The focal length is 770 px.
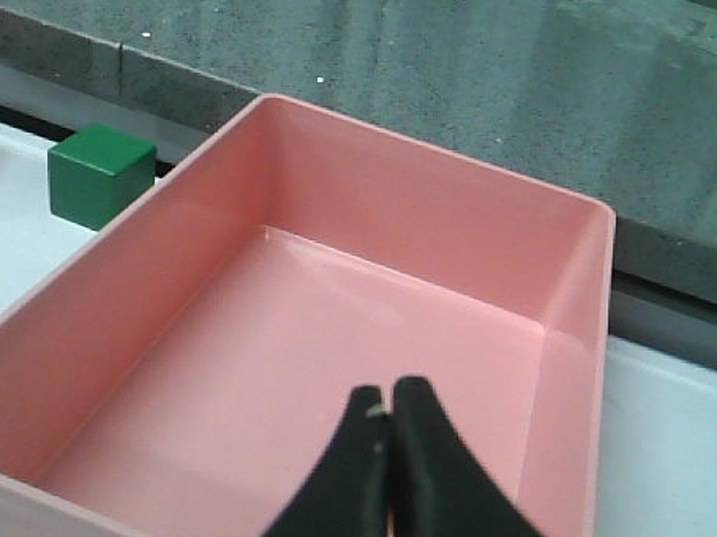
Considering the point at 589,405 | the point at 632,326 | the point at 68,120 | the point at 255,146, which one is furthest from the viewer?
the point at 68,120

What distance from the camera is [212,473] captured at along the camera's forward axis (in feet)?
1.25

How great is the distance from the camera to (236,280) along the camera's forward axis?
1.626 ft

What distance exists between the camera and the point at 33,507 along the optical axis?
0.843 ft

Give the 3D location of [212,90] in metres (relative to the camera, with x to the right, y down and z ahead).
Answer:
(-0.098, -0.119, 0.520)

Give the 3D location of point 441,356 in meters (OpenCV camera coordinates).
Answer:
(0.051, 0.054, 0.476)

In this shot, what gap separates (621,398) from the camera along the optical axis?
484 mm

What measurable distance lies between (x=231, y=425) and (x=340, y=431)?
31.8 cm

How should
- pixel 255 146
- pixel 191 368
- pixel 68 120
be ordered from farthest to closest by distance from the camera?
1. pixel 68 120
2. pixel 255 146
3. pixel 191 368

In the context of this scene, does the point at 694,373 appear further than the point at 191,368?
Yes

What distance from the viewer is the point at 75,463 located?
371 mm

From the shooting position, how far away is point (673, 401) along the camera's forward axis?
49.0cm

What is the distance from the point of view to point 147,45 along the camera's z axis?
1.754ft

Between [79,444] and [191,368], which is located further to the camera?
[191,368]

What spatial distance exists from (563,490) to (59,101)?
0.44 m

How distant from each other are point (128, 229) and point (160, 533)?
13.7 centimetres

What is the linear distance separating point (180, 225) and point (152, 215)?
0.116ft

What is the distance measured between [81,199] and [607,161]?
0.35 meters

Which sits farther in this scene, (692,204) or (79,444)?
(692,204)

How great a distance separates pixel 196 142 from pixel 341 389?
0.22 metres

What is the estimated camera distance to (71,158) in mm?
490

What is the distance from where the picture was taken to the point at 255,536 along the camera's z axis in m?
0.36

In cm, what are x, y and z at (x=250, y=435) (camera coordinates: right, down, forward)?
(-5.5, 8.4, 40.1)
